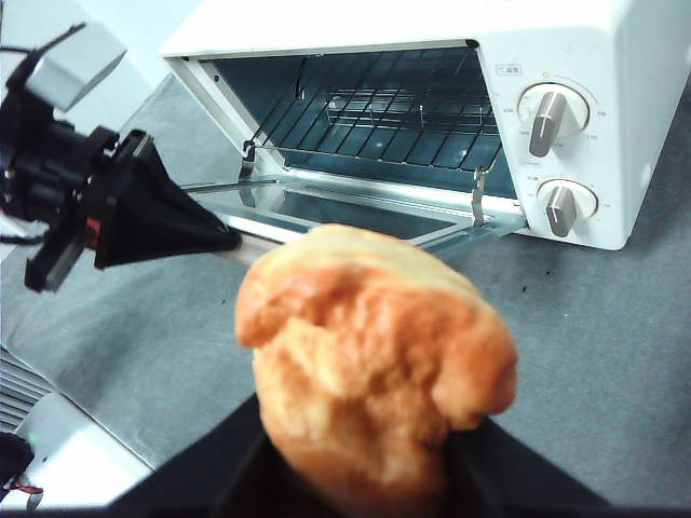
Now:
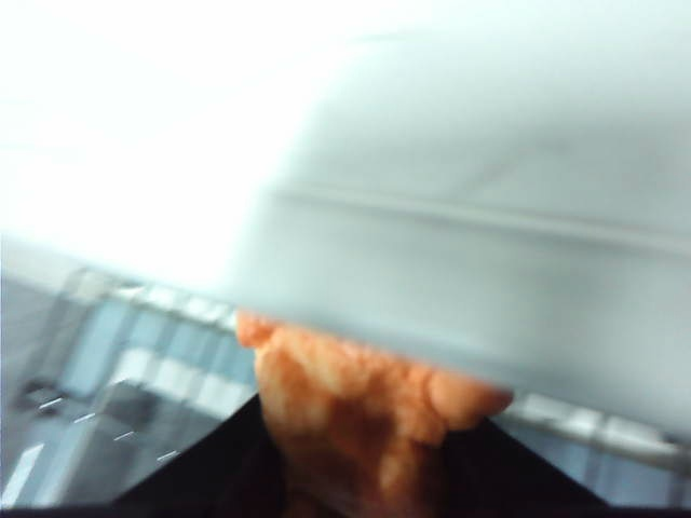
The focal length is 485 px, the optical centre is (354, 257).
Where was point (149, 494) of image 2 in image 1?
on the gripper
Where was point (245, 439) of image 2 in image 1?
on the gripper
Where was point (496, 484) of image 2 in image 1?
on the gripper
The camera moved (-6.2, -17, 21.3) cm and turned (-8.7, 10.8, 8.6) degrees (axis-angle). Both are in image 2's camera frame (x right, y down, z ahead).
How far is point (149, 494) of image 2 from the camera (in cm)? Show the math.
Same point in image 1: it moves with the camera, so can't triangulate
Depth ≈ 6.9 cm
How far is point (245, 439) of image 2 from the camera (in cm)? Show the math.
Same point in image 1: it moves with the camera, so can't triangulate
Depth ≈ 8.3 cm
